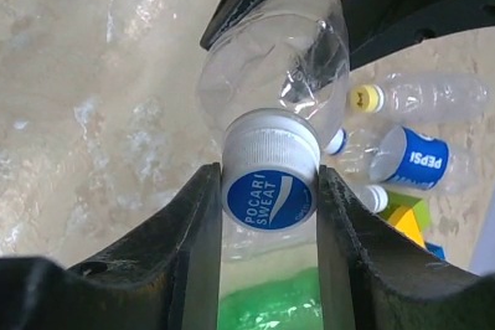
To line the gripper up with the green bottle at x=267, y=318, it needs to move 0.6 cm left.
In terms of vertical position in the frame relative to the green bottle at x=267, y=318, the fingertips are further up.
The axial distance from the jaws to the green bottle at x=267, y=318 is 5.6 cm.
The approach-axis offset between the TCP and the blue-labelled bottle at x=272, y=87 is 2.9 cm.
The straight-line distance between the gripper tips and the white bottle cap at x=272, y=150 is 1.6 cm.
